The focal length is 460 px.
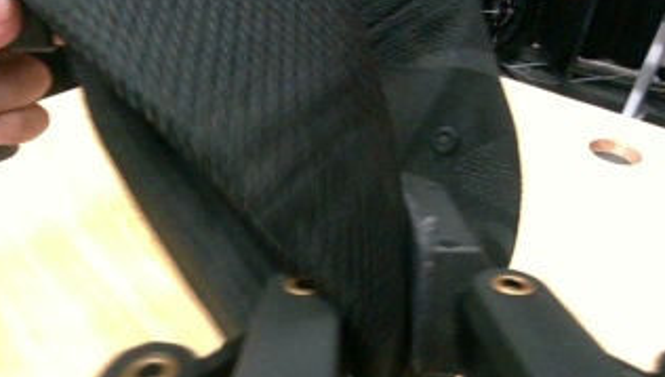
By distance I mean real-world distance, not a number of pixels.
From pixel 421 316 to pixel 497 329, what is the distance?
0.020m

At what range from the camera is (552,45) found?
1.859 m

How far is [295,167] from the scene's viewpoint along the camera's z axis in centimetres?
7.4

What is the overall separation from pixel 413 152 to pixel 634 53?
2222 millimetres

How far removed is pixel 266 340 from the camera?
2.44 inches

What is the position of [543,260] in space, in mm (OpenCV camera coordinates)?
(163, 55, 350)

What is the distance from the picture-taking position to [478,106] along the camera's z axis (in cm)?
14.1

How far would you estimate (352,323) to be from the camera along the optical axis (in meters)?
0.076

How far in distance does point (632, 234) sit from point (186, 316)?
1.160 ft

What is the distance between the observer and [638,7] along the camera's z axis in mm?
1804

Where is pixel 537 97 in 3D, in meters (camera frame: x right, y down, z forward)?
(0.252, -0.111, 0.560)

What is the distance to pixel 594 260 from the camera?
1.147ft

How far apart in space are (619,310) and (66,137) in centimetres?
53.6

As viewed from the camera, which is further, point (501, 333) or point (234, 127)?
point (234, 127)

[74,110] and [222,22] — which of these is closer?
[222,22]

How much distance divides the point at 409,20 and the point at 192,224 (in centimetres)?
9.2

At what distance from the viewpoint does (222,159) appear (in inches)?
2.96

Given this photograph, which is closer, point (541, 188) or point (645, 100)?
point (541, 188)

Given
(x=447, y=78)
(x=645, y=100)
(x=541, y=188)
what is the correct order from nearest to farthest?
(x=447, y=78) < (x=541, y=188) < (x=645, y=100)

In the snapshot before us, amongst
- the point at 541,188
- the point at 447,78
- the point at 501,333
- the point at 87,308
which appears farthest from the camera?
the point at 541,188

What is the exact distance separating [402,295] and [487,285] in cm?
1.7

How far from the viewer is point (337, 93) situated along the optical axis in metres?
0.095

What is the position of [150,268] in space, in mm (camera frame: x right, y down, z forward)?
(-137, 60, 345)
